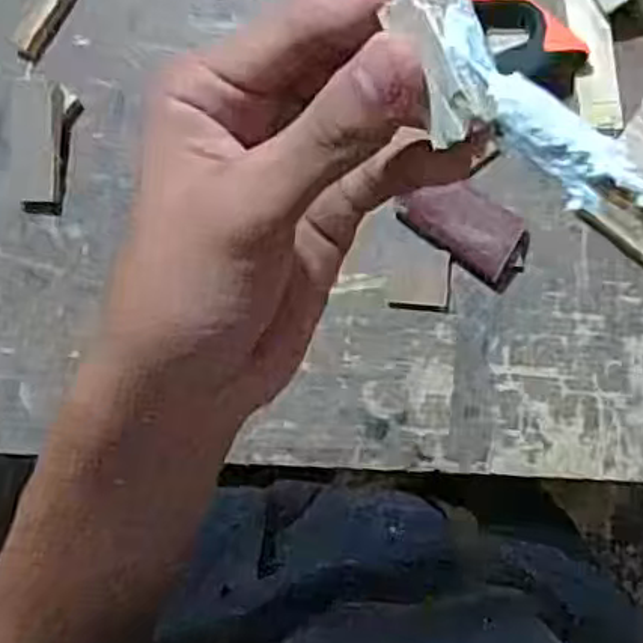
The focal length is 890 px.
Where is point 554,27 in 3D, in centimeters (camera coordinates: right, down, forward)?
(18.4, -23.1, 66.6)

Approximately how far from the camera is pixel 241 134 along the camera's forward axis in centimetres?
24.5

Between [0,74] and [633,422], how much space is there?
1.915ft

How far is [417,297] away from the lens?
2.286 ft

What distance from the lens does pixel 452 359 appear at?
0.69 m

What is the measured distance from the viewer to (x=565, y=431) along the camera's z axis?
0.68m

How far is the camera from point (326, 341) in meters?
0.71

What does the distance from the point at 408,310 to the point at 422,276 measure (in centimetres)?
2.9

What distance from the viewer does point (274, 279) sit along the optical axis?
0.789ft

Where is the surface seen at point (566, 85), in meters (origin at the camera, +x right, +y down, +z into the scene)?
(0.192, -0.185, 0.665)

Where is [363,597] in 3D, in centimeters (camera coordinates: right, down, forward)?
(2.0, 11.9, 39.8)

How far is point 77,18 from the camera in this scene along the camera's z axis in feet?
2.41

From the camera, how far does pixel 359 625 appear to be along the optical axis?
37.0cm

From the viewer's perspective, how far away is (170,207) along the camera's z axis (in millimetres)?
229
